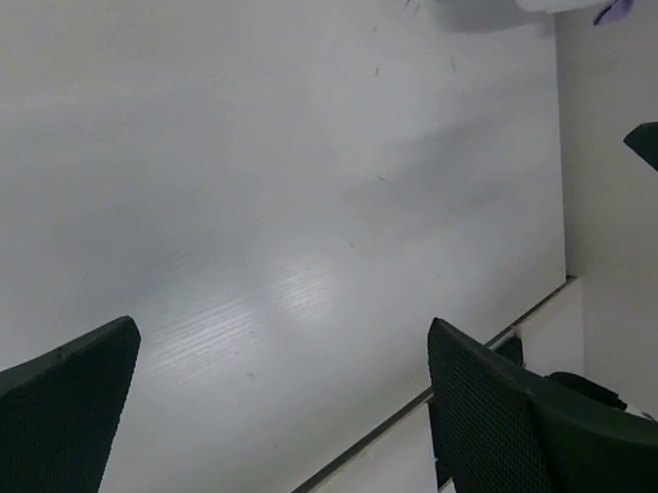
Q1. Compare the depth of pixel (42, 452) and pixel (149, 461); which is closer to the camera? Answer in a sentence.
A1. The nearer one is pixel (42, 452).

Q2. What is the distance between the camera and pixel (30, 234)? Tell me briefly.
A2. Roughly 11.2 inches from the viewpoint.

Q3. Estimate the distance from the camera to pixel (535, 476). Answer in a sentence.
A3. The camera is 3.1 inches from pixel (535, 476).

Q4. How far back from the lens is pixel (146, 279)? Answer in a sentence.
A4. It's 13.2 inches away.

